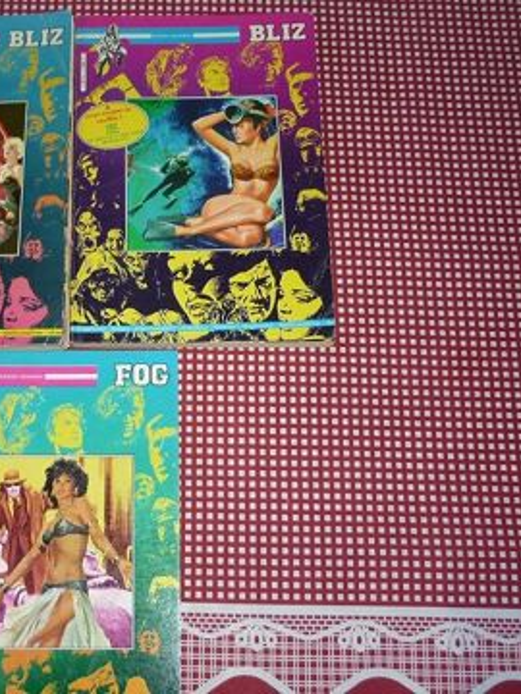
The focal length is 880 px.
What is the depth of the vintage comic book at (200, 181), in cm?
45.3
